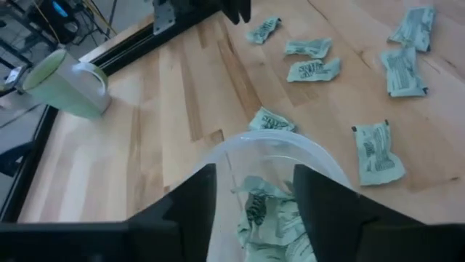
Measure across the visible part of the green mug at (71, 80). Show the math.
True size: about 8.7 cm
Edges: (58, 108), (82, 61)
Apparent size = sqrt((82 - 58)^2 + (108 - 61)^2) = 53 px
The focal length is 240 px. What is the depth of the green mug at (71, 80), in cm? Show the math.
Depth = focal length * true size / apparent size = 240 * 8.7 / 53 = 39.4 cm
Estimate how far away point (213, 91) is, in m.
0.332
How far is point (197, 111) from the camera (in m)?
0.322
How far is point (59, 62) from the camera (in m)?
0.369
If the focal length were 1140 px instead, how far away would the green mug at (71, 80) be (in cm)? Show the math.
Depth = focal length * true size / apparent size = 1140 * 8.7 / 53 = 187.1 cm
